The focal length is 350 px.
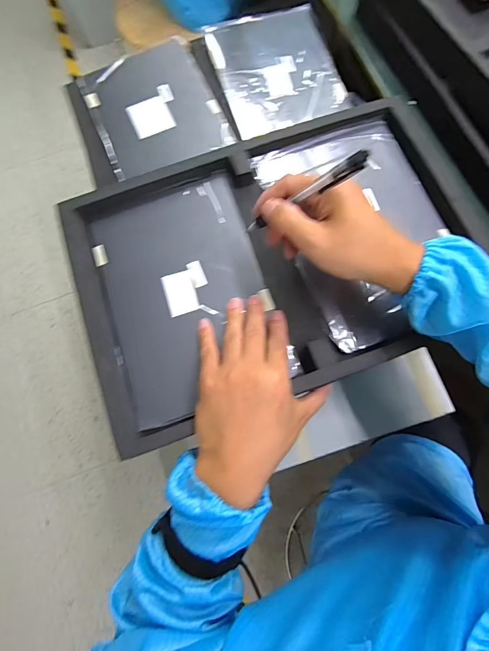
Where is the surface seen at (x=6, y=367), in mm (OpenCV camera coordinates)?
(-779, 138, 1145)

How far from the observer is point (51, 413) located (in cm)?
111.5

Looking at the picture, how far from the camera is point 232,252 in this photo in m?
0.39

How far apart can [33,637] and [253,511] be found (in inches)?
44.60

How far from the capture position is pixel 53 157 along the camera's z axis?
4.371 feet

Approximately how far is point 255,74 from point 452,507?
2.319ft

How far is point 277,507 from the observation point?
102.4cm

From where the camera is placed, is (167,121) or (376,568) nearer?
(376,568)

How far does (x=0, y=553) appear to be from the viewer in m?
1.00

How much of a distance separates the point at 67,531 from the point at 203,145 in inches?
43.20

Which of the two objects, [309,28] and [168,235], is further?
[309,28]

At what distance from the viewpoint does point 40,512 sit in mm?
1025

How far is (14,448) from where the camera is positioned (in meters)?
1.07

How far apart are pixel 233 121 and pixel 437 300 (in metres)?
0.39

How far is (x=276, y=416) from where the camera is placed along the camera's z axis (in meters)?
0.30

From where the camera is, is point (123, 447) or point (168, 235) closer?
point (123, 447)

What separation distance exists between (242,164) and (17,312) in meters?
1.12

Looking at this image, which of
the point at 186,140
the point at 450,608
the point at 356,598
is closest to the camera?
the point at 450,608

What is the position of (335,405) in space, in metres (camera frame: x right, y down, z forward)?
(0.139, 0.123, 0.537)

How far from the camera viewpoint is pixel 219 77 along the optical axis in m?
0.52

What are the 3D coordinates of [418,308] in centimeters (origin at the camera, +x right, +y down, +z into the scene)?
(14.3, -1.4, 28.8)

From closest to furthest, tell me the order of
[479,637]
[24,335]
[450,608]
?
[479,637] < [450,608] < [24,335]

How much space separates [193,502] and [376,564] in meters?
0.20
